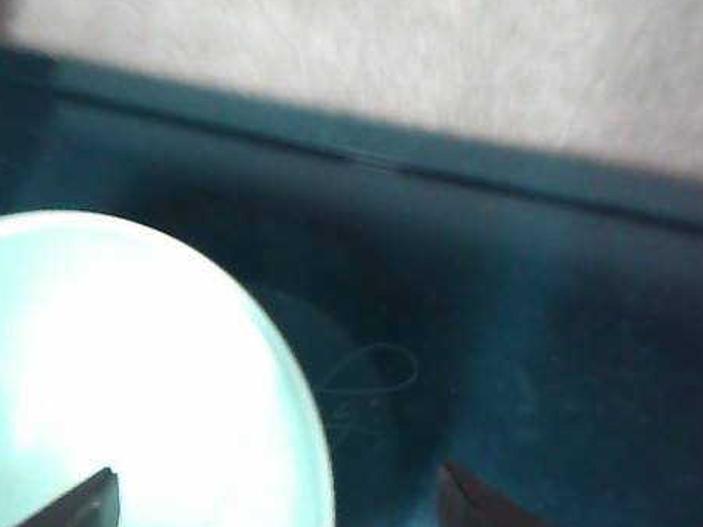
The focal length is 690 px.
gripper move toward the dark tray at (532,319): Right by 6.4 centimetres; up by 0.9 centimetres; forward by 6.0 centimetres
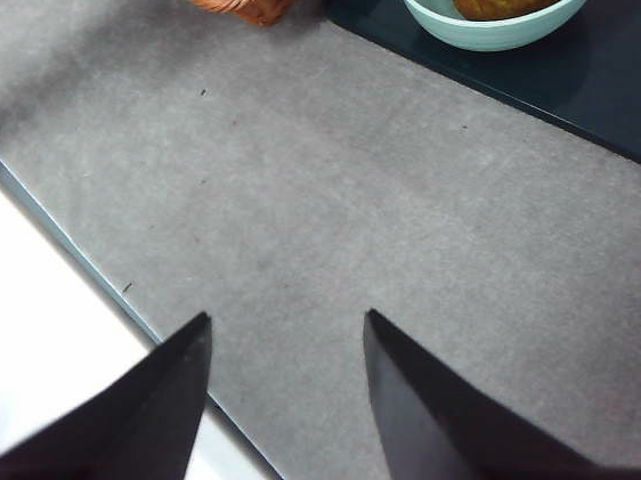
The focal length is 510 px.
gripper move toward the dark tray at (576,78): Right by 17.0 centimetres; up by 3.2 centimetres; forward by 20.4 centimetres
